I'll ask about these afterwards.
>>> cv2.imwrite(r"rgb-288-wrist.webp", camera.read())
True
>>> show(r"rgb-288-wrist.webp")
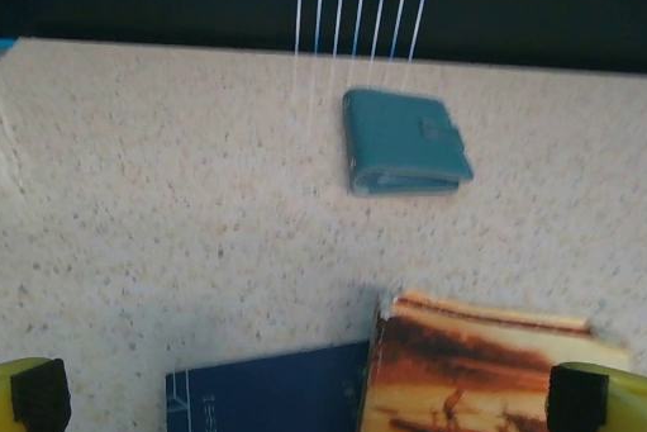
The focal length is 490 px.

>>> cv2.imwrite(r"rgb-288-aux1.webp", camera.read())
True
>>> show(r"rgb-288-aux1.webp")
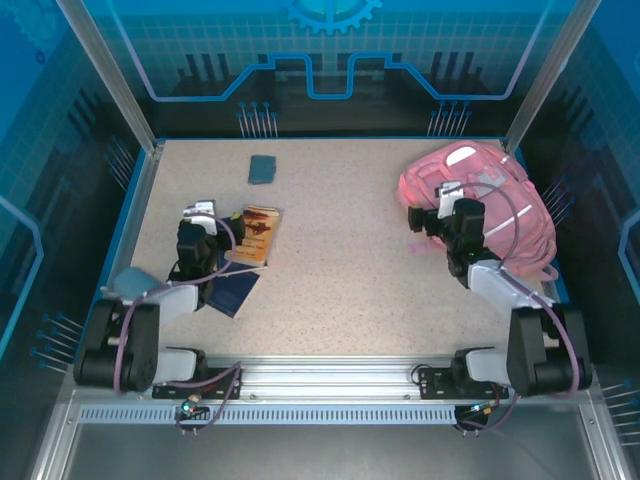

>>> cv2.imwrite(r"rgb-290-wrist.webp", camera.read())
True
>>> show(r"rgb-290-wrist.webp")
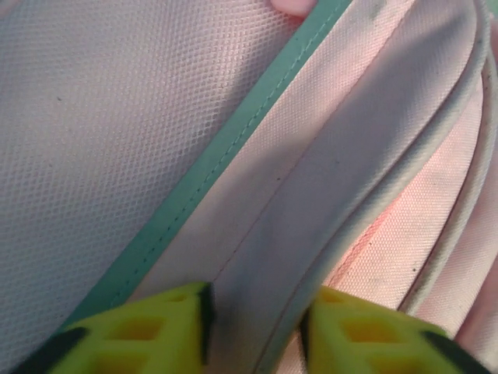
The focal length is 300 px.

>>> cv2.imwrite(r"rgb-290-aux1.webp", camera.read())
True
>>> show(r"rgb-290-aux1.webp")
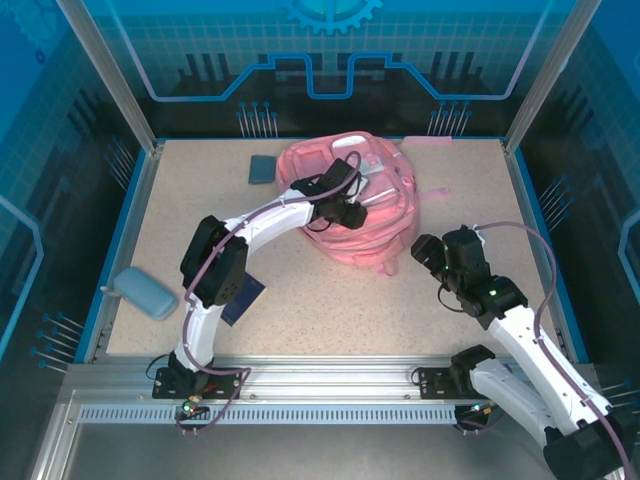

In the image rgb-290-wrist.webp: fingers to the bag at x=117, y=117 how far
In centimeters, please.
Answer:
It's 6.7 centimetres.
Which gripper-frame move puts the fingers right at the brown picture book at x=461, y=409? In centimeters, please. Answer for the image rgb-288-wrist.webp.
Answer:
The fingertips need to go 6.0 centimetres to the right, 8.1 centimetres down and 6.4 centimetres forward.
